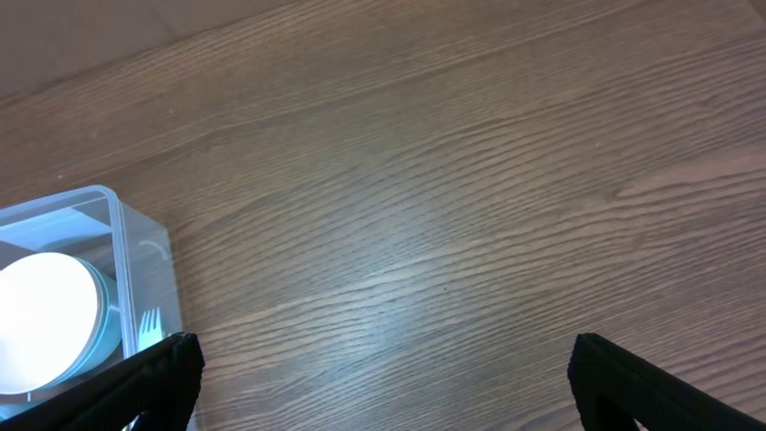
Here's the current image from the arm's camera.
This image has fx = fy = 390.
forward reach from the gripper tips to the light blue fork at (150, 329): 7.4 inches
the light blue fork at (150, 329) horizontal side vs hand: left
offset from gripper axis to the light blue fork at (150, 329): left: 7.8 inches, down: 6.2 inches
